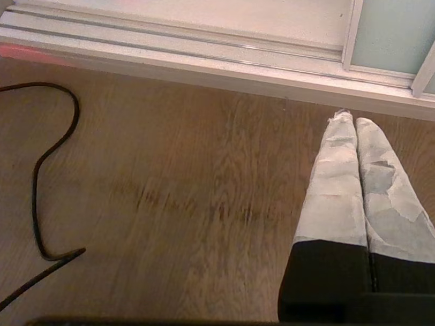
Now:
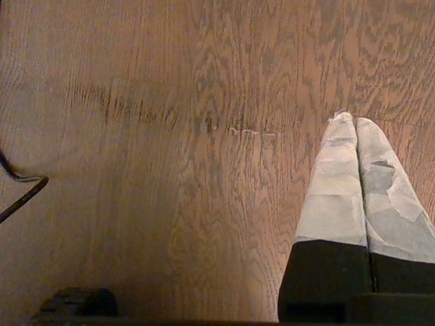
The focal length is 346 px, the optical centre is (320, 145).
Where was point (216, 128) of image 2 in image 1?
[227, 216]
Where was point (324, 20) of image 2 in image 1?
[315, 135]
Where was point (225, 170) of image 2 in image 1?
[232, 252]
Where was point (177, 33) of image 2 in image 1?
[204, 144]
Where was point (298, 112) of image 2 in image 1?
[295, 202]
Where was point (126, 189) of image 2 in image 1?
[142, 270]
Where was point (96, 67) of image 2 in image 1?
[137, 168]
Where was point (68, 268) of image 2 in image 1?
out of view
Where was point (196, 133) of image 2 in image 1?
[210, 220]
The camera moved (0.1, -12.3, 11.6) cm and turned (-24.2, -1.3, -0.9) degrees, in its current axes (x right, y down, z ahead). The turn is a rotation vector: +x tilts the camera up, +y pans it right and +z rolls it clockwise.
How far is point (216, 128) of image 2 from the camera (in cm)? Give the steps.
Match in image 1: (227, 216)
Lens distortion: small
Corrected for the turn = (227, 216) rotated by (24.2, 1.3, 0.9) degrees = (235, 66)
Disparity in y = 66 − 128 = -62 px
Pixels from centre = 66 − 145 = -79 px
Depth = (focal length × move down − pixels from centre × move ahead) / disparity = (346 × (-12.3) − (-79) × 11.6) / (-62) = (-4255.8 − (-916.4)) / (-62) = -3339.4 / (-62) = 53.9 cm
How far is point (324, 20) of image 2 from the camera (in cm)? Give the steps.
Match in image 1: (315, 135)
Lens distortion: small
Corrected for the turn = (315, 135) rotated by (24.2, 1.3, 0.9) degrees = (324, -23)
Disparity in y = -23 − 20 = -43 px
Pixels from centre = -23 − 145 = -168 px
Depth = (focal length × move down − pixels from centre × move ahead) / disparity = (346 × (-12.3) − (-168) × 11.6) / (-43) = (-4255.8 − (-1948.8)) / (-43) = -2307 / (-43) = 53.7 cm
